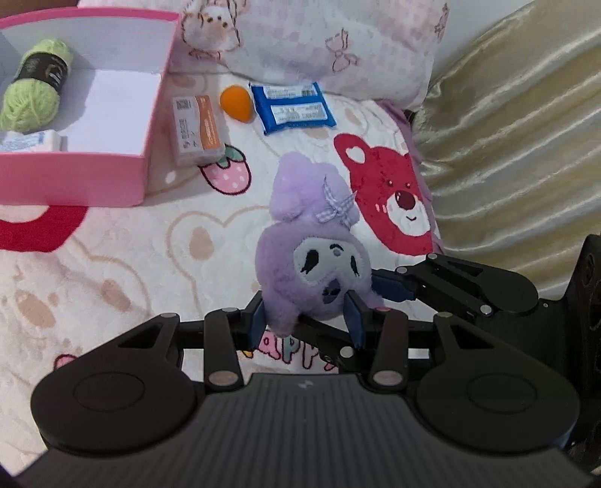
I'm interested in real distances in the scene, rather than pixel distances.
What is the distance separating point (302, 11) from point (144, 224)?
36.4cm

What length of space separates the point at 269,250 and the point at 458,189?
752 millimetres

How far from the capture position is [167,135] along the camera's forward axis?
302 mm

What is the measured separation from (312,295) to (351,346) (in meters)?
0.03

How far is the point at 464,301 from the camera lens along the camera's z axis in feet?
0.46

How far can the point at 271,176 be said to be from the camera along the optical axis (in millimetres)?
356

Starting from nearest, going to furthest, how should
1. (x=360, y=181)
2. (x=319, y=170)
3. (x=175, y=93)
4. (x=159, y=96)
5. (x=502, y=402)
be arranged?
(x=502, y=402)
(x=319, y=170)
(x=159, y=96)
(x=175, y=93)
(x=360, y=181)

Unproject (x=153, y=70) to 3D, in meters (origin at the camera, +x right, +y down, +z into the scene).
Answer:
(-0.209, -0.224, 0.301)

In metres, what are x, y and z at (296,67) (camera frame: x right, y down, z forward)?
(-0.012, -0.261, 0.391)

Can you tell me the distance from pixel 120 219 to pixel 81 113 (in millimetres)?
159

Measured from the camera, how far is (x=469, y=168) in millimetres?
716

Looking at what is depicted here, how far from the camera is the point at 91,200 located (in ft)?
0.72

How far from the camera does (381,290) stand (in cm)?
17.8

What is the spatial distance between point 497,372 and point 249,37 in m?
0.43

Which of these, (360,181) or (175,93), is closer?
(175,93)

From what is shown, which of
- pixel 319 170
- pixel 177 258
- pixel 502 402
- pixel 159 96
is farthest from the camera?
pixel 177 258

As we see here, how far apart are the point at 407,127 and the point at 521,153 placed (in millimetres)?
351

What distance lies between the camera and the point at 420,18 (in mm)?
369

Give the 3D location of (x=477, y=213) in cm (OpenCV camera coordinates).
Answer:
(48.2, -5.1, 67.2)

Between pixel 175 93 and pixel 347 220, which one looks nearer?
pixel 347 220

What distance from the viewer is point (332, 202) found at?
157 millimetres

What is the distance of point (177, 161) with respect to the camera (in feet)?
0.94

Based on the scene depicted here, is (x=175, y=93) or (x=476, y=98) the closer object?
(x=175, y=93)
